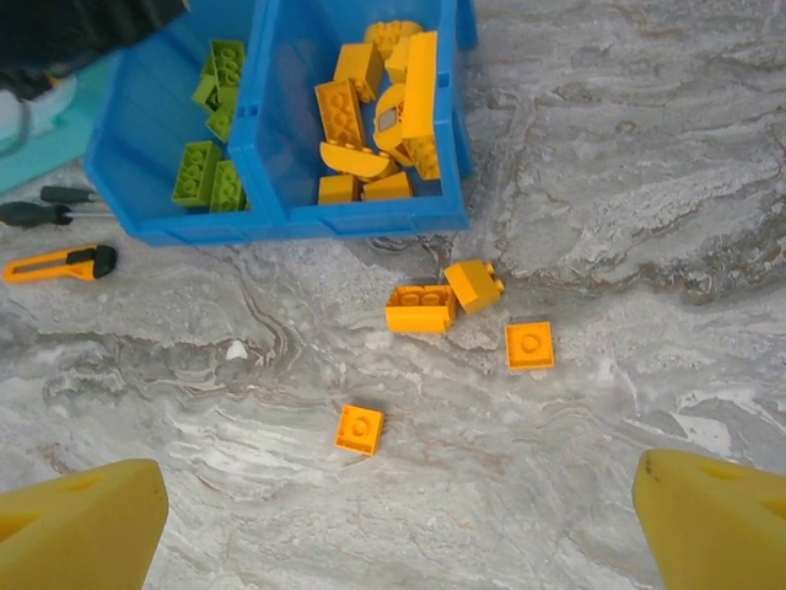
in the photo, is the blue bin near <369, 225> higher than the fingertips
Yes.
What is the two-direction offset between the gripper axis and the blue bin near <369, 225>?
Left 2.0 centimetres, down 3.9 centimetres.
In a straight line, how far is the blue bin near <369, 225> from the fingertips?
29.6 centimetres.
